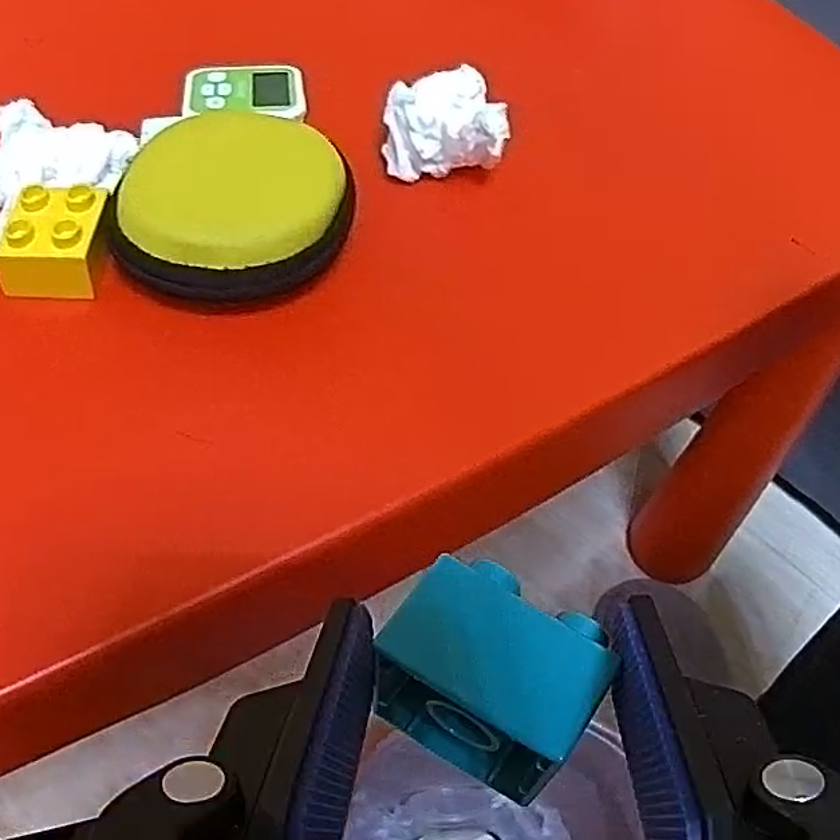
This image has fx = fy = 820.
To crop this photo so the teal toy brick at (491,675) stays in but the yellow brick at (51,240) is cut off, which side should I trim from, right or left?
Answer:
left
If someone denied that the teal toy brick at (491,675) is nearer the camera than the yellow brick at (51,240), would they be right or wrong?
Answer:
wrong
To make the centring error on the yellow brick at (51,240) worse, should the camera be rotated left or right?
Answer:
right
